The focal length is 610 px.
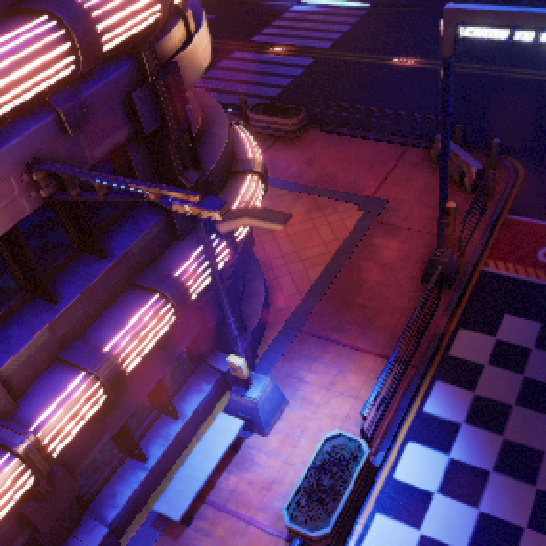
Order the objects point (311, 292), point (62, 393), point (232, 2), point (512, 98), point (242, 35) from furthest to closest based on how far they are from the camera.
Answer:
point (232, 2) → point (242, 35) → point (512, 98) → point (311, 292) → point (62, 393)

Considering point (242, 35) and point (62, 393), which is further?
point (242, 35)

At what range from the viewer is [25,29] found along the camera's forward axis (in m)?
7.56

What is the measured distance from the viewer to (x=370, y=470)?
1257 centimetres

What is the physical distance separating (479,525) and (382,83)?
65.0 ft

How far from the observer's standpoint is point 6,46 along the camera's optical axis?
7267mm

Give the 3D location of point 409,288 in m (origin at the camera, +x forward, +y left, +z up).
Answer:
(16.57, -3.78, -0.43)

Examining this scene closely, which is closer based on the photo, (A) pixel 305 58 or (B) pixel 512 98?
(B) pixel 512 98

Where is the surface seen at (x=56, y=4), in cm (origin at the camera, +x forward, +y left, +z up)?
(780, 260, 326)

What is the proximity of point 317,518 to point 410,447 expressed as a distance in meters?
2.93

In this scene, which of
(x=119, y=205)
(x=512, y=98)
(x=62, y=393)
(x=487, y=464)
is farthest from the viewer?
(x=512, y=98)

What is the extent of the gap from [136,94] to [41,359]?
441 cm

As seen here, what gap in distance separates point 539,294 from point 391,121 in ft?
29.0

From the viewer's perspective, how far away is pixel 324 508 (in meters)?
11.5

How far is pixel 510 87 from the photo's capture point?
964 inches

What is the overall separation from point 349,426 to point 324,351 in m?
2.33

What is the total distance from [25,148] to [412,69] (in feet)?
71.9

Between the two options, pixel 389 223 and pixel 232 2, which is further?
pixel 232 2

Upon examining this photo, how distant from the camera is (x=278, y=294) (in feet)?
56.6

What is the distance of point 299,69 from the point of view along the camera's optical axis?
28.7m

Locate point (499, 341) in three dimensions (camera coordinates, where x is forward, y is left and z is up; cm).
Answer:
(1492, -570, -174)

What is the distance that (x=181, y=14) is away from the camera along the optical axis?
11232mm

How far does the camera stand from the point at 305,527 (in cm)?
1133
